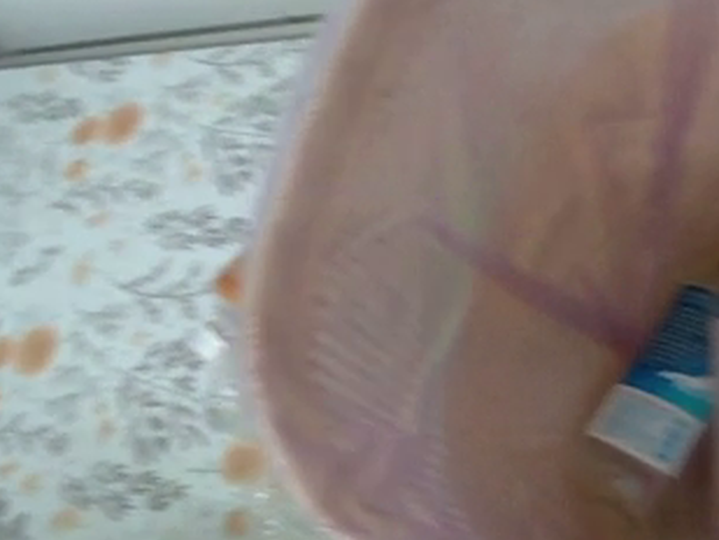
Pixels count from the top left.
distance camera to point (343, 194) = 25.3 cm
measured depth of point (299, 266) = 23.6 cm
depth of point (103, 371) = 65.7 cm
foreground pick, point (301, 378) vs point (203, 538) = point (301, 378)
